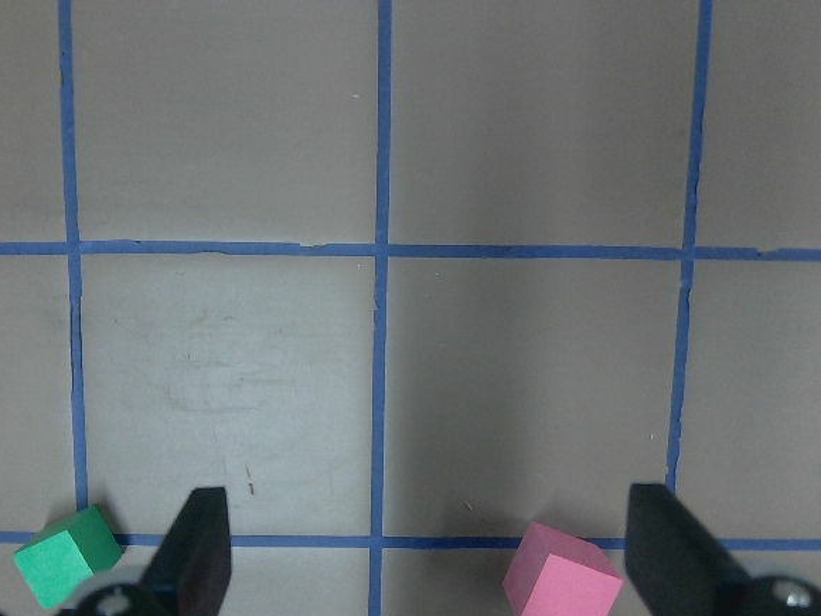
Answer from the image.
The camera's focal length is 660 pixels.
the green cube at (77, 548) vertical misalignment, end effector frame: down: 0.180 metres
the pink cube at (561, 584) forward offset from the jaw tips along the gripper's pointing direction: 0.287 metres
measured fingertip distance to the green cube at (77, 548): 0.415 metres
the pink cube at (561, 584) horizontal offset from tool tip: right: 0.114 metres
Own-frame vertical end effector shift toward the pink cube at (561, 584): down
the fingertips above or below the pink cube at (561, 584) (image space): above
